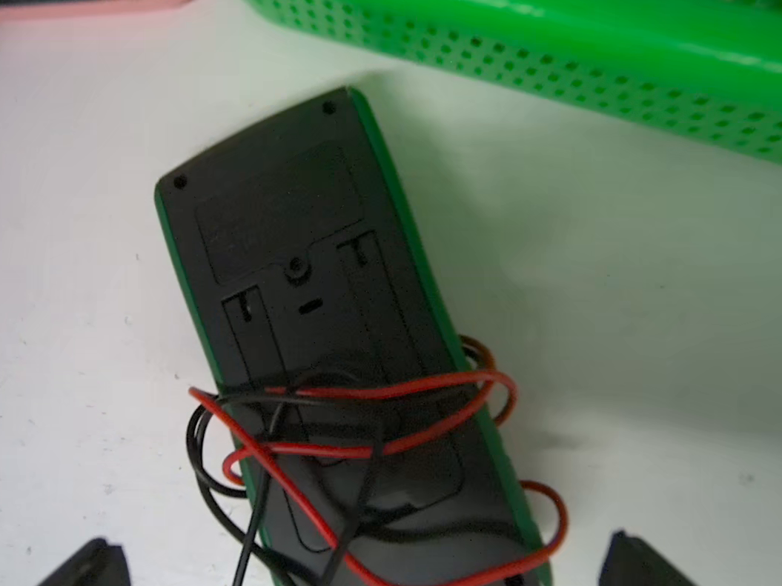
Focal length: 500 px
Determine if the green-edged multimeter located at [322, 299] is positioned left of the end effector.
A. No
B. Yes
B. Yes
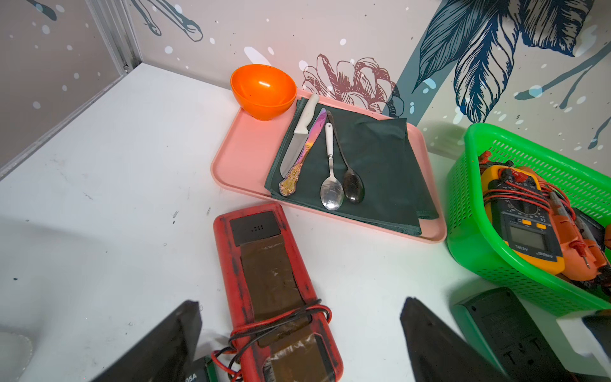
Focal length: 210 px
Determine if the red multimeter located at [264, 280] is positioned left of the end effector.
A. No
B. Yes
B. Yes
